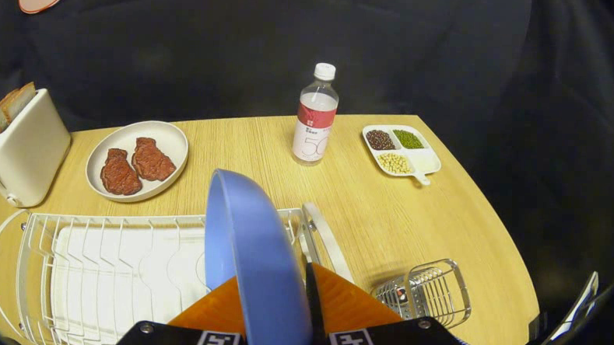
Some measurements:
1. What depth does the camera see the blue plate at pixel column 256, row 260 at?
0.095 m.
2. What depth does the camera see the surface at column 384, row 175 at?
0.451 m.
3. What depth does the camera see the surface at column 345, row 214 at?
0.373 m.
4. What depth does the camera see the surface at column 361, row 273 at?
0.302 m.
5. What depth does the camera see the surface at column 185, row 317 at?
0.079 m.
6. What depth does the camera see the surface at column 482, row 196 at?
0.438 m.
